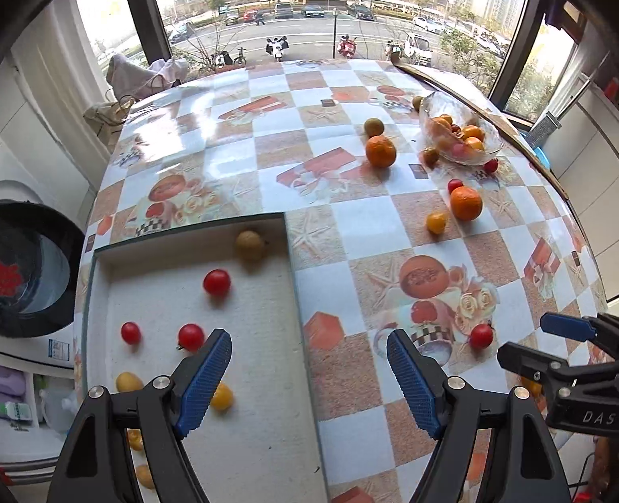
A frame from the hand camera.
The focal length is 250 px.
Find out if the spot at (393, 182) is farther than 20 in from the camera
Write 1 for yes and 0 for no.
0

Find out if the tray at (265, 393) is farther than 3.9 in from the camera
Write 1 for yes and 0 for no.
1

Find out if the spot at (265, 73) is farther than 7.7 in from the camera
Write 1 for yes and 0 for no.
1

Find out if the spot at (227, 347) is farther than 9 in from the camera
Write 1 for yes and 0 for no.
0

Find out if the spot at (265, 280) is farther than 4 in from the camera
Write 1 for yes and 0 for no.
1

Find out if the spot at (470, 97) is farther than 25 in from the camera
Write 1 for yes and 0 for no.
0

